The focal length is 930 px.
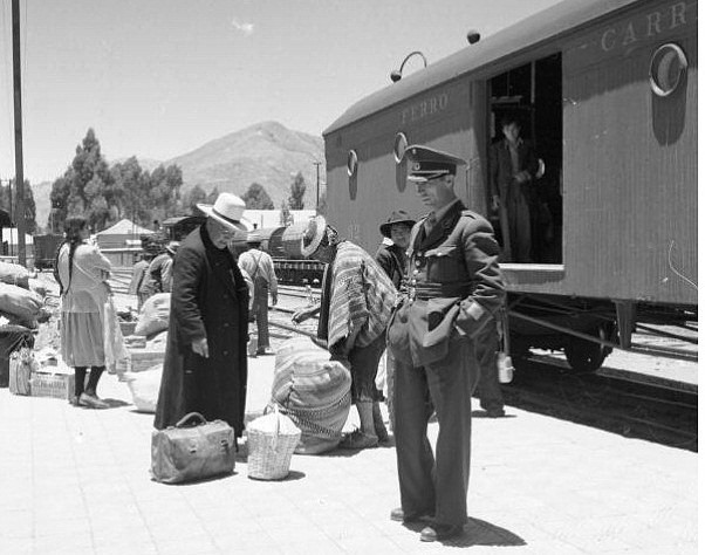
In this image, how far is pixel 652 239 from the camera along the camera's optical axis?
6719mm

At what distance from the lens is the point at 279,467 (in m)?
5.84

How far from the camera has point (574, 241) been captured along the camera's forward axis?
762cm

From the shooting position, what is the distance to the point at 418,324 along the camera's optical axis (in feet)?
15.3

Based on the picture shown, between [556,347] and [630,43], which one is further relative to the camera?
[556,347]

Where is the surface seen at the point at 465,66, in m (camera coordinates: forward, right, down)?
(9.25, 1.13, -2.11)

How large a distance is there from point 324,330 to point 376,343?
0.40 meters

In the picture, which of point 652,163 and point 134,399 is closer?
point 652,163

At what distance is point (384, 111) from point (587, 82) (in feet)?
13.7

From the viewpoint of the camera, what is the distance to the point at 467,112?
916cm

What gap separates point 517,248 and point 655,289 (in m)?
2.98

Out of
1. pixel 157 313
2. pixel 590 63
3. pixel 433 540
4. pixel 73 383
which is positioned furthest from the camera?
pixel 157 313

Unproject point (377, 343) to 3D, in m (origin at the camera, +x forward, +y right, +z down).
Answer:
(6.95, 0.19, 0.50)

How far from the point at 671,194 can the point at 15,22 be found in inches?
792

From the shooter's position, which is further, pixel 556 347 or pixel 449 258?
pixel 556 347

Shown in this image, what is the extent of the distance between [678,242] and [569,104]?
6.04ft

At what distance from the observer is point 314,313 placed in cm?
757

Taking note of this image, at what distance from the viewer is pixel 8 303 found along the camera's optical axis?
10266mm

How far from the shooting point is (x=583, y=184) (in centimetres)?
754

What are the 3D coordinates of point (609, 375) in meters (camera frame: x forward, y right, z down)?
(11.51, 3.19, 1.21)

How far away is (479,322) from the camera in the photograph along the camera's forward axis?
14.7 feet

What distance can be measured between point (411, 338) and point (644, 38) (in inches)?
136

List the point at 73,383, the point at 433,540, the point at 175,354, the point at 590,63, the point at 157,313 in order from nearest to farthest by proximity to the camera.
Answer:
the point at 433,540 < the point at 175,354 < the point at 590,63 < the point at 73,383 < the point at 157,313
